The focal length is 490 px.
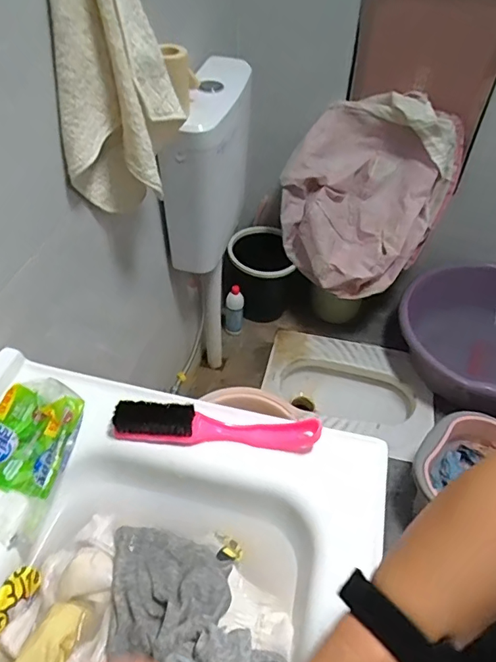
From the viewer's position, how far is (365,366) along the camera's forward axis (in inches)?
64.58

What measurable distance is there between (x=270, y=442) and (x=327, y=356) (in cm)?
117.7

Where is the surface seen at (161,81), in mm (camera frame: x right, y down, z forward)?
(-125, -361, 702)

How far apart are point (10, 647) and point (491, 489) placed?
0.438 metres

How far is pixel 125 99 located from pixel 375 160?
980mm

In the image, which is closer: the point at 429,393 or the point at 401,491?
the point at 401,491

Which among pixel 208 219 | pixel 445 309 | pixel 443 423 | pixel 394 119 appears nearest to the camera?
pixel 208 219

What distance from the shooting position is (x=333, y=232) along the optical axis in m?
1.467

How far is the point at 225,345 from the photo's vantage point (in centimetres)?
168.6

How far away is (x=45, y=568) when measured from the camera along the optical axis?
1.609 feet

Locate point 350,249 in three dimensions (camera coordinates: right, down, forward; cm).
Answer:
(31.4, -25.0, 148.1)

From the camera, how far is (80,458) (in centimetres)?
54.5

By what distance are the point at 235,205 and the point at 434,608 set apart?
1102 millimetres

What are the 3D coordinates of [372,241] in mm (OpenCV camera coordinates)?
(370, -266, 1451)

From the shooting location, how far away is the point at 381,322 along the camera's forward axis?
194.9 cm

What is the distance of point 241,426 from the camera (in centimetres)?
55.0

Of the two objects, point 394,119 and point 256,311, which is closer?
point 394,119

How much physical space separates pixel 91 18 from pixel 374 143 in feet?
3.360

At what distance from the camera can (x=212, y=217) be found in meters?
1.117

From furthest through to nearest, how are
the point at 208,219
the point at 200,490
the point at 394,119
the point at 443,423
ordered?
1. the point at 394,119
2. the point at 443,423
3. the point at 208,219
4. the point at 200,490

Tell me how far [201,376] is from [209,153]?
827 millimetres

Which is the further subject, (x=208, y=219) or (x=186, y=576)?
(x=208, y=219)

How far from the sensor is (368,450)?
527 mm
